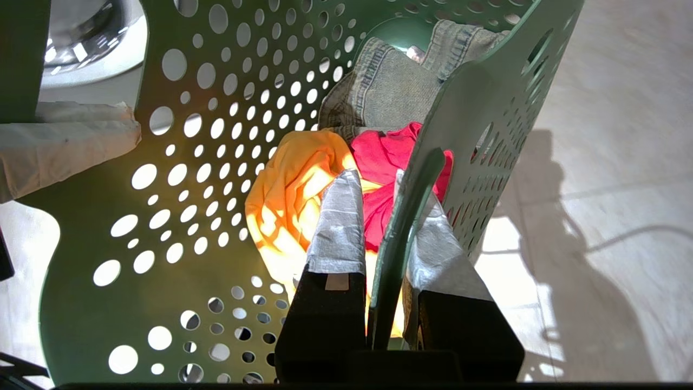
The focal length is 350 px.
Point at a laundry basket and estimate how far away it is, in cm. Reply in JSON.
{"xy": [164, 299], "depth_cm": 23.1}
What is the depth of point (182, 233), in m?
0.250
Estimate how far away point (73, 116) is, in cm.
17.6
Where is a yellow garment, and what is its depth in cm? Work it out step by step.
Location: (311, 157)
Opposite edges: (263, 260), (327, 129)
Apparent size = sqrt((327 - 263)**2 + (260 - 129)**2) = 146 px
True size ~ 14.4 cm
Distance = focal length * true size / apparent size = 350 * 14.4 / 146 = 34.5 cm
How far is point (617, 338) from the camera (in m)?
0.630
